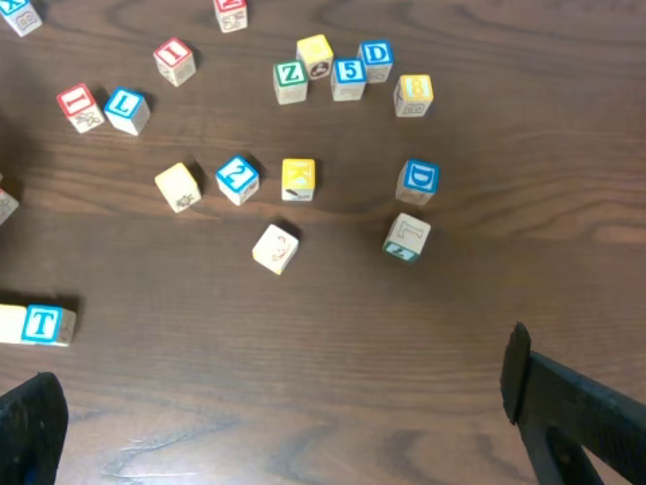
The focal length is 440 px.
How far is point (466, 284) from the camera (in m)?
0.409
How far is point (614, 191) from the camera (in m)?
0.441
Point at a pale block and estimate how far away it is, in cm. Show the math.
Pixel: (176, 183)
Endpoints: (167, 170), (190, 205)
Size in the image = sqrt((190 - 167)**2 + (205 - 170)**2) = 42 px
True size ~ 3.8 cm
Depth = focal length * true size / size in the image = 440 * 3.8 / 42 = 39.8 cm
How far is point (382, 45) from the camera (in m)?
0.454
